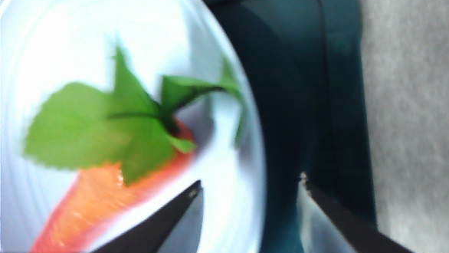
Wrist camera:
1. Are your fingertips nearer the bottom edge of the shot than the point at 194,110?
Yes.
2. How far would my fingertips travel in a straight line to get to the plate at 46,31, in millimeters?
Roughly 153mm.
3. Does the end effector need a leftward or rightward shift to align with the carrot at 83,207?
Left, no doubt.
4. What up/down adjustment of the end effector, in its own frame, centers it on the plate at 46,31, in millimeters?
The gripper should go 50mm up.
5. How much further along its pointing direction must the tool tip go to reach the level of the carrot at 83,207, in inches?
1.2in more.
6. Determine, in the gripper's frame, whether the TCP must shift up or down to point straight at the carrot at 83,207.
It's down in the gripper's frame.
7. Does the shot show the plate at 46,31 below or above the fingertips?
In the shot, the plate at 46,31 is above the fingertips.
